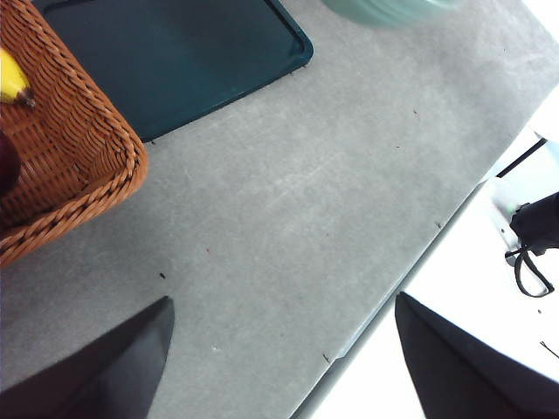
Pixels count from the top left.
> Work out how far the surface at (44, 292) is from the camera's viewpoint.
28.3 cm
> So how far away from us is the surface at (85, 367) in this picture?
8.2 cm
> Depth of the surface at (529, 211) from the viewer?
50.7 cm
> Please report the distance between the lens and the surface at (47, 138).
31.5 cm
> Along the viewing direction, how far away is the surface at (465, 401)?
8.3 cm
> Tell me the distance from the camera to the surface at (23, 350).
26.6 cm
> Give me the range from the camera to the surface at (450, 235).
47.4 cm
